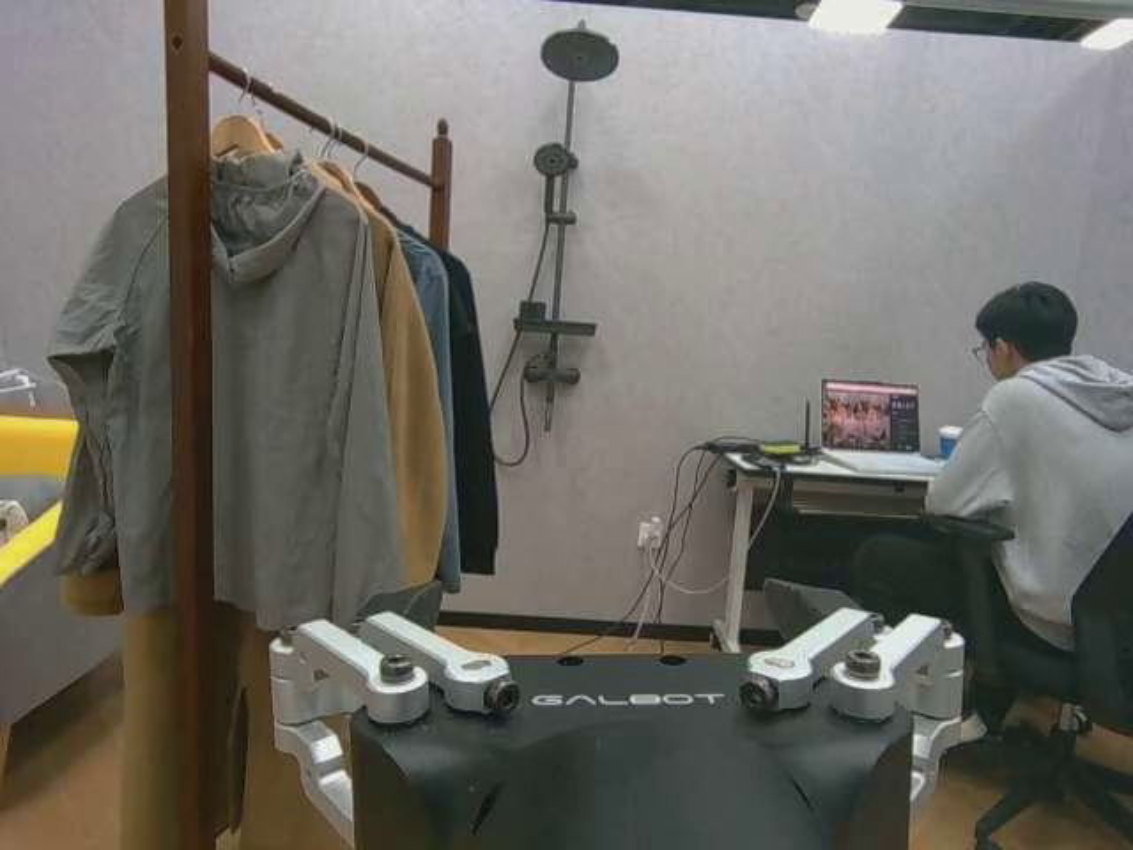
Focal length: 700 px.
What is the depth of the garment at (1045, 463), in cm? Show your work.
Actual span ~ 51.6 cm
Edge pixels: (998, 572), (1092, 357)
Span in pixels = sqrt((1092 - 998)**2 + (572 - 357)**2) = 235 px
Depth = focal length * actual span / span in pixels = 700 * 51.6 / 235 = 153.7 cm
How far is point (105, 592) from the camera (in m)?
1.08
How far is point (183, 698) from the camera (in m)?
1.00
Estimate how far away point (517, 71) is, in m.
2.32
